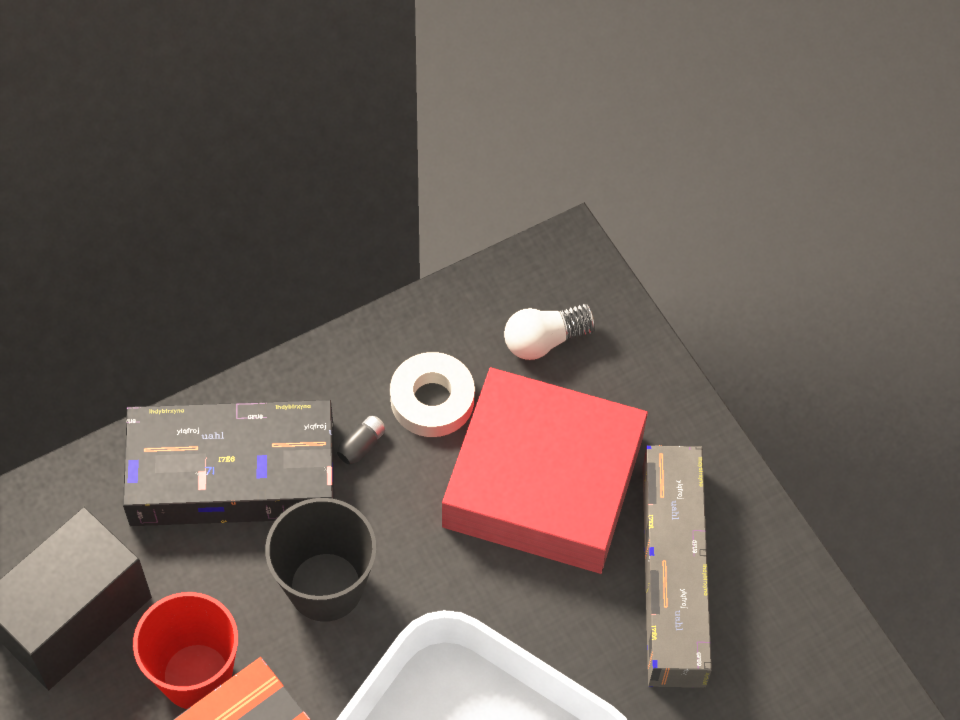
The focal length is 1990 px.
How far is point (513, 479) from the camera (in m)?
1.569
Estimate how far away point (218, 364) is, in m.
2.354
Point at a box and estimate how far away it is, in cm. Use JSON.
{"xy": [226, 461], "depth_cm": 158.0}
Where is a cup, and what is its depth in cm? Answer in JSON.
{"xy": [186, 646], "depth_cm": 154.1}
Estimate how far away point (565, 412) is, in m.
1.599
